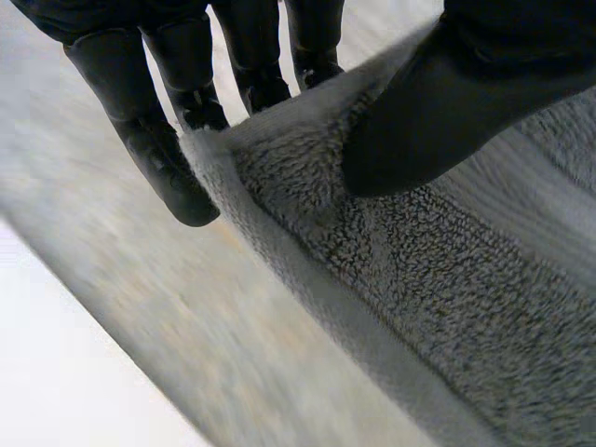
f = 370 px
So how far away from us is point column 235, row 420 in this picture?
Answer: It's roughly 49.6 cm from the lens.
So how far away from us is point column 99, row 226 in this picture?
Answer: It's roughly 56.1 cm from the lens.
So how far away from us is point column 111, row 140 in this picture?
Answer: It's roughly 57.9 cm from the lens.
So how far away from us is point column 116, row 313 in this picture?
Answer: It's roughly 53.7 cm from the lens.
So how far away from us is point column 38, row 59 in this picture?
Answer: It's roughly 61.4 cm from the lens.
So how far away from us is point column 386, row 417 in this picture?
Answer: It's roughly 46.8 cm from the lens.
